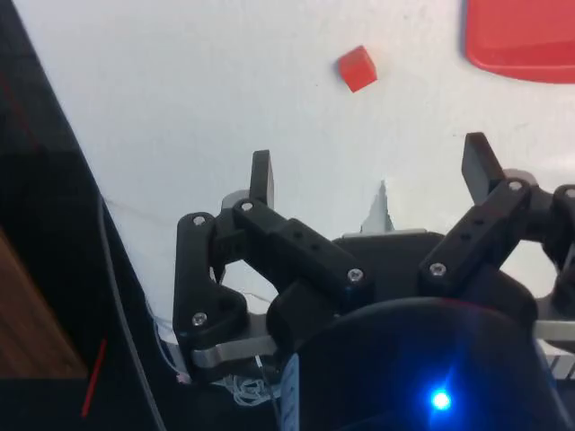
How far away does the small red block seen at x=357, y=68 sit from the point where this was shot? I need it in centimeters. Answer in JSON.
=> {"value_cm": 55.6}
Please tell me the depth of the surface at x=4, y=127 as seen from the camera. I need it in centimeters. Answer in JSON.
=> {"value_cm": 159.4}
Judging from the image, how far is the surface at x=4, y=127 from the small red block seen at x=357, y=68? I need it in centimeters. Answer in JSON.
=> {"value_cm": 137.6}
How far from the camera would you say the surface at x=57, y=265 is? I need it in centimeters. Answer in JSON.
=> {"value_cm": 158.2}
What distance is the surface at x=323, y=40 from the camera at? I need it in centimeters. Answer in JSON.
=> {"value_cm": 56.3}
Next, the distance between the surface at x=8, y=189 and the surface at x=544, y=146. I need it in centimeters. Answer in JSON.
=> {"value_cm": 154.4}
